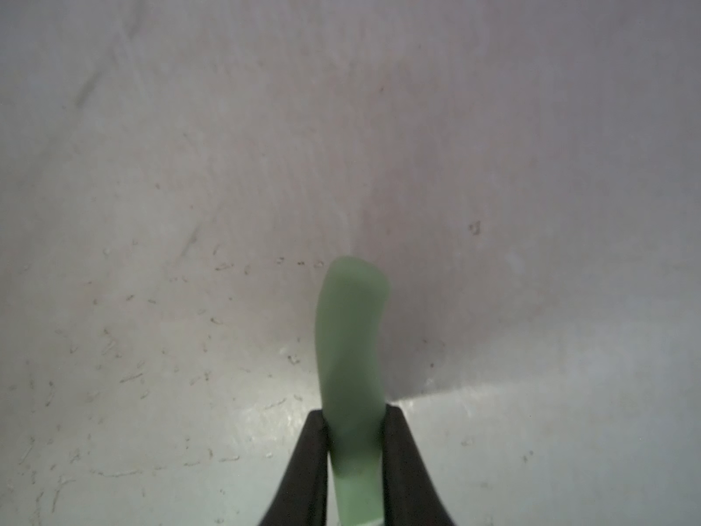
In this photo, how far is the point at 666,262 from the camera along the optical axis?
0.277 feet

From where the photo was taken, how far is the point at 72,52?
0.289 ft

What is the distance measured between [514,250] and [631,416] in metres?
0.066

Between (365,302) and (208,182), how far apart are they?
2.41 inches

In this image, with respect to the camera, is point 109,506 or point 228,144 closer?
point 228,144

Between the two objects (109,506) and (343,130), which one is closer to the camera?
(343,130)

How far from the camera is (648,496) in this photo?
102 mm

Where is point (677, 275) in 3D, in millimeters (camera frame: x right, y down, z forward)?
(95, 4, 85)

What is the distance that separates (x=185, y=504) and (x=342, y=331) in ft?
0.340

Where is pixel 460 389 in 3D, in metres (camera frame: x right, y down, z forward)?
(0.037, 0.040, 0.101)

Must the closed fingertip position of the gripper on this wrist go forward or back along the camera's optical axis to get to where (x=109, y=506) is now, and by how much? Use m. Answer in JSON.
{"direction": "forward", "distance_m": 0.034}

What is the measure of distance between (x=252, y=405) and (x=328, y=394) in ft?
0.112

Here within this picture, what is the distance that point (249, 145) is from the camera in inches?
3.51

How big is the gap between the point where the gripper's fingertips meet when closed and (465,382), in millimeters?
40

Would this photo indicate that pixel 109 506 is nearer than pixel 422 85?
No

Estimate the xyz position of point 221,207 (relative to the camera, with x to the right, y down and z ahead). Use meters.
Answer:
(-0.041, -0.017, 0.094)

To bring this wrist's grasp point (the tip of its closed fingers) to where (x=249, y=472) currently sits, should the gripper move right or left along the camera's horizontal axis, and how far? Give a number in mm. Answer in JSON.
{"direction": "left", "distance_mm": 41}

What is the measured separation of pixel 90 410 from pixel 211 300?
0.237 ft

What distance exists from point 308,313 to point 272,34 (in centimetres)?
7.8

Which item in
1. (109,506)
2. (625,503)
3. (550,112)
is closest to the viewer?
(550,112)

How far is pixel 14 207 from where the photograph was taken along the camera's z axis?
0.102m

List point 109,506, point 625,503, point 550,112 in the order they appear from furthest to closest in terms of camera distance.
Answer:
point 109,506 > point 625,503 > point 550,112

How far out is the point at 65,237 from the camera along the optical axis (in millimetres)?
103

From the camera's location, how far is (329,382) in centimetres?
9.7

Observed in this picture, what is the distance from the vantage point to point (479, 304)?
9.3cm

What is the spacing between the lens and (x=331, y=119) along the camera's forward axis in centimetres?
8.5

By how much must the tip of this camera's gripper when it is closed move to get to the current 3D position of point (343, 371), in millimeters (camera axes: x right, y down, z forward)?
(-3, -16, 1)
